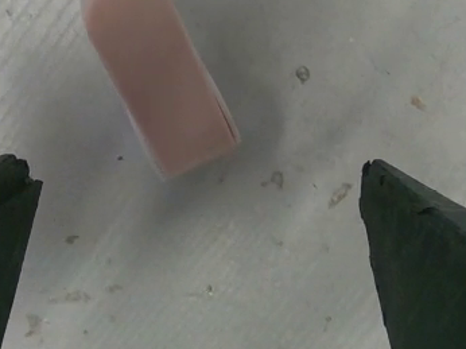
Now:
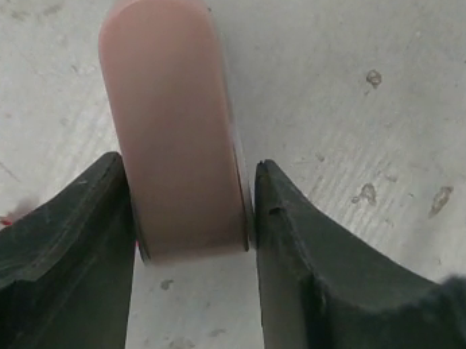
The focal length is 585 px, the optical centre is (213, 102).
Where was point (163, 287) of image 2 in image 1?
[67, 242]
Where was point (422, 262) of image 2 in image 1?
[312, 246]
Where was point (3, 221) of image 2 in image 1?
out of view
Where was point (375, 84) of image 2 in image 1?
[302, 79]
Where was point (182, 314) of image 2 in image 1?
[83, 268]
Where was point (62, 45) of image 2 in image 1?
out of view
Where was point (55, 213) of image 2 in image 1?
on the gripper
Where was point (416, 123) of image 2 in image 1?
[333, 121]
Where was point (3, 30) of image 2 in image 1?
out of view
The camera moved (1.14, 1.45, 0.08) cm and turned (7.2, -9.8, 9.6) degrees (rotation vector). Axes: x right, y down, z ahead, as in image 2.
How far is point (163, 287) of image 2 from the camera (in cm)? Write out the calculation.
Same point in image 1: (67, 242)
Lens distortion: small
With the camera's turn undone = (67, 242) rotated by (-7.2, 9.8, -9.6) degrees = (198, 333)
Parallax in y = 333 − 287 = 46 px
Pixels from centre = 333 − 102 = 231 px
Depth = (focal length × move down − pixels from centre × move ahead) / parallax = (585 × 1.45 − 231 × 0.08) / 46 = (848.25 − 18.48) / 46 = 829.77 / 46 = 18.0 cm
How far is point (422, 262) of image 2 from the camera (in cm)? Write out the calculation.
Same point in image 1: (312, 246)
Lens distortion: small
With the camera's turn undone = (312, 246) rotated by (-7.2, 9.8, -9.6) degrees = (457, 307)
Parallax in y = 307 − 262 = 45 px
Pixels from centre = 307 − 102 = 205 px
Depth = (focal length × move down − pixels from centre × move ahead) / parallax = (585 × 1.45 − 205 × 0.08) / 45 = (848.25 − 16.4) / 45 = 831.85 / 45 = 18.5 cm
